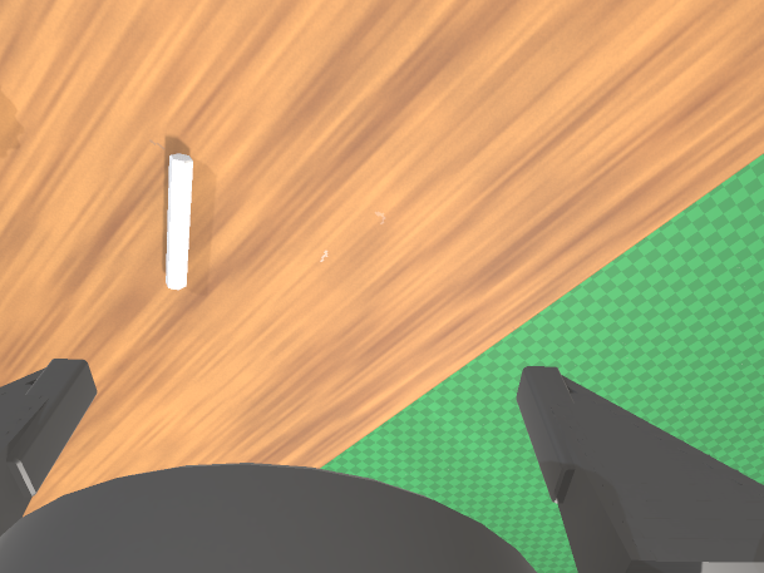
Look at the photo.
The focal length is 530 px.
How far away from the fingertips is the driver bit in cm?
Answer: The Euclidean distance from the gripper fingertips to the driver bit is 9.9 cm.
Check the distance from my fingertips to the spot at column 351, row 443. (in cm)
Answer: Straight-line range from the fingertips to the spot at column 351, row 443: 15.3 cm.
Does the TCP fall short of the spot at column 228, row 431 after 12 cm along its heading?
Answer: No.
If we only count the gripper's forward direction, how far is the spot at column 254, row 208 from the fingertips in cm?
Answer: Only counting the approach direction, the spot at column 254, row 208 is forward of the fingertip plane by 9.1 cm.
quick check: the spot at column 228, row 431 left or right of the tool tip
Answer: The spot at column 228, row 431 is positioned to the gripper's left.
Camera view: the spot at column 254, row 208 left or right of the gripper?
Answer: The spot at column 254, row 208 lies to the gripper's left.
